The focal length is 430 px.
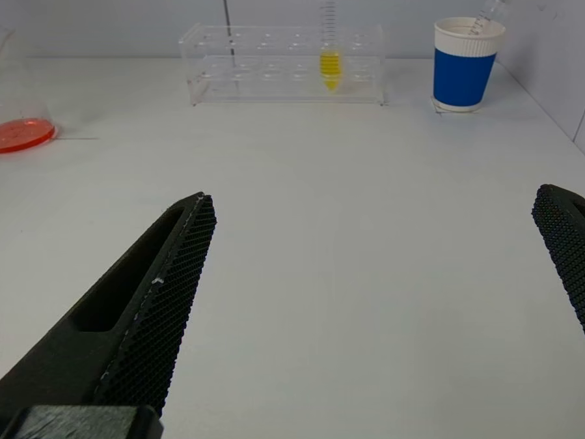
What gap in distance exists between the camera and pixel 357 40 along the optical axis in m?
0.633

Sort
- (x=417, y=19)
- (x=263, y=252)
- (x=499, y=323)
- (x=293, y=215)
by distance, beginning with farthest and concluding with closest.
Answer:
(x=417, y=19) → (x=293, y=215) → (x=263, y=252) → (x=499, y=323)

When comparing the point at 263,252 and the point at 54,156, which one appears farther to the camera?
the point at 54,156

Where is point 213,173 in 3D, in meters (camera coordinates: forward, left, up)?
(0.406, 0.072, 0.043)

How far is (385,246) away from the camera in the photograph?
314mm

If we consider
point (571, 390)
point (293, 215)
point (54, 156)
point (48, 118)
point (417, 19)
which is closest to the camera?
point (571, 390)

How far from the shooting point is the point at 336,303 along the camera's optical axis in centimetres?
27.4

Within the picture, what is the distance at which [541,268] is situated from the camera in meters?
0.284

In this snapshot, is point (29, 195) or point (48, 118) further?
point (48, 118)

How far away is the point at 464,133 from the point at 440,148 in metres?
0.047

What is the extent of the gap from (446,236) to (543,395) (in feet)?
0.441

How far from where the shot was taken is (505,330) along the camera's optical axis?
24.7 centimetres

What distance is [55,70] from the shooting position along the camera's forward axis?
2.135ft

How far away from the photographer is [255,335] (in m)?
0.261

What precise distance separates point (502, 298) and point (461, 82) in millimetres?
288

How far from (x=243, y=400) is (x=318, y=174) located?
223mm

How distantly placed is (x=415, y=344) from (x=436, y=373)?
0.021 m

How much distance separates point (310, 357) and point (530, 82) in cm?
47.5

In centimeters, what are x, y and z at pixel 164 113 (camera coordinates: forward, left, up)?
(51.9, 14.9, 12.5)

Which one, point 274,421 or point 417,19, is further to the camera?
point 417,19

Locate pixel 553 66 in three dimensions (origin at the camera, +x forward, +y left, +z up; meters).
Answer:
(0.457, -0.302, 0.178)

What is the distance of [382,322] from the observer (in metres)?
0.259

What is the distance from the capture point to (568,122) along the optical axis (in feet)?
1.403
